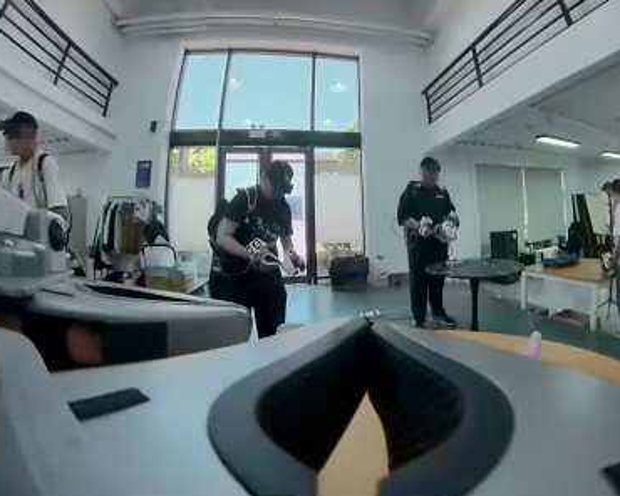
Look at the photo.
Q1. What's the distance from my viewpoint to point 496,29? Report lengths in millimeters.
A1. Around 1623 mm.

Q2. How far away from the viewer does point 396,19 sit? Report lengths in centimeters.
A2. 297.5 cm, roughly.

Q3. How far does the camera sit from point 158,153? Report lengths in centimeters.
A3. Roughly 361.1 cm.

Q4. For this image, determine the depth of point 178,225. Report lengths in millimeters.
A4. I'd estimate 3962 mm.

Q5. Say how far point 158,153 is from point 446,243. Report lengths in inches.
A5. ~162.4 in

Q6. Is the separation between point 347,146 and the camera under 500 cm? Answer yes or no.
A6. yes

